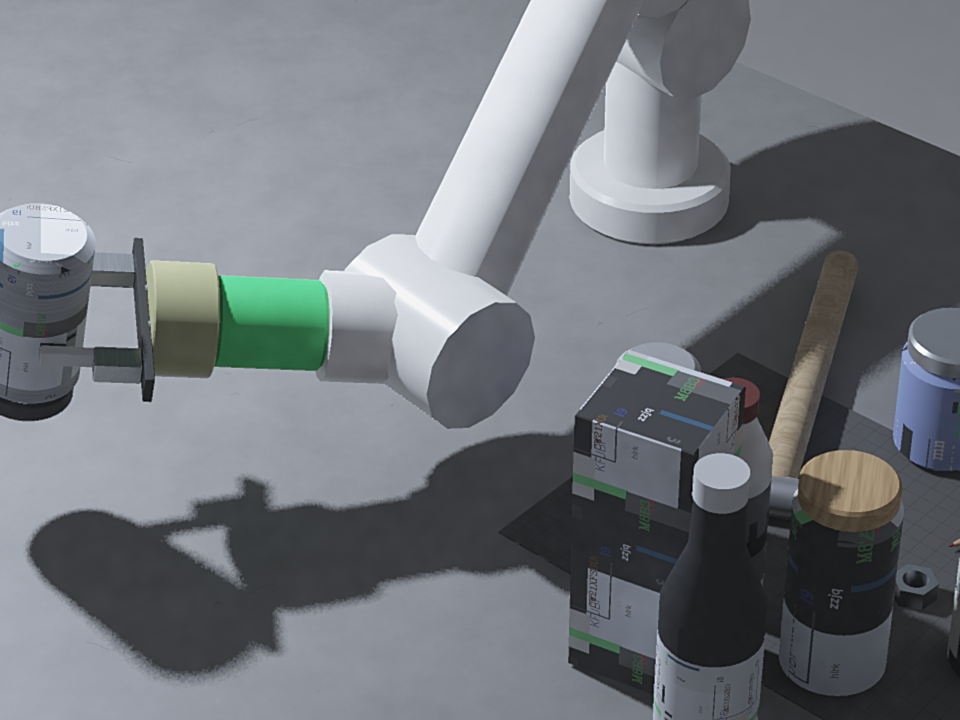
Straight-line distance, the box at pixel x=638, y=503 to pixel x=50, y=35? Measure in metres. around 0.90 meters
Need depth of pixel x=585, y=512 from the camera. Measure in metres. around 1.66 meters
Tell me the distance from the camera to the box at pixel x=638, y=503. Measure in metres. around 1.63 meters
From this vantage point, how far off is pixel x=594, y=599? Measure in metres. around 1.69 meters
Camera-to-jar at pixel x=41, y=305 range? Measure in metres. around 1.71 meters
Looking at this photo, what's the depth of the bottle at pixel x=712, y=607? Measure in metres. around 1.55 meters
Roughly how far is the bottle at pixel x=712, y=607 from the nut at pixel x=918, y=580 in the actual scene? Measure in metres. around 0.28 meters
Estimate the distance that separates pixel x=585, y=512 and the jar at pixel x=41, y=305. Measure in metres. around 0.35 meters
